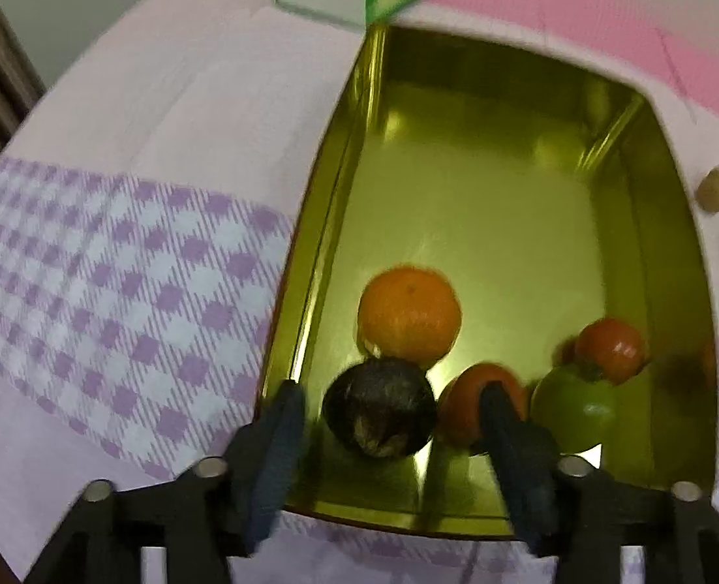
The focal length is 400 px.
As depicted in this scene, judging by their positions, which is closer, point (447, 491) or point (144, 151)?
point (447, 491)

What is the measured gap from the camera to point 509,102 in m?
0.22

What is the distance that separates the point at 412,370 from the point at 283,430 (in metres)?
0.06

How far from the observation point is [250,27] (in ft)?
0.85

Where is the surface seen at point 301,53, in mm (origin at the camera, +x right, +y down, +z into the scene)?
(-43, -165, 243)

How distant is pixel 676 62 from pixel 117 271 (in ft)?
1.70

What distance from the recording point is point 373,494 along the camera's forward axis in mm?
146

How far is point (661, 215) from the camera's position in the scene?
166mm

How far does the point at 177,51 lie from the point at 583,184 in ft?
1.01

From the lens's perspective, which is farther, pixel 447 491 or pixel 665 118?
pixel 665 118

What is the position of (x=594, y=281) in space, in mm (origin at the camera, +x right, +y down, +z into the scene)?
(119, -5, 179)

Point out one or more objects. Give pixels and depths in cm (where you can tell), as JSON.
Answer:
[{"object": "dark round fruit", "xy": [380, 411], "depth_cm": 12.6}, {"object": "gold tin", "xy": [331, 209]}, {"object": "green fruit", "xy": [575, 411], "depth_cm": 12.9}, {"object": "red-orange fruit", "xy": [471, 398]}]

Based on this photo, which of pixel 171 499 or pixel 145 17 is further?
pixel 145 17

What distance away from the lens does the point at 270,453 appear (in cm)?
8.3

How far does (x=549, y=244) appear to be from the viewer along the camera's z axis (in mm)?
186

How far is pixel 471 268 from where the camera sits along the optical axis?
181 millimetres

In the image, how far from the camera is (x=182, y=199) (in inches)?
7.69

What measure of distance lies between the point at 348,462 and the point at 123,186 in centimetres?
19.2
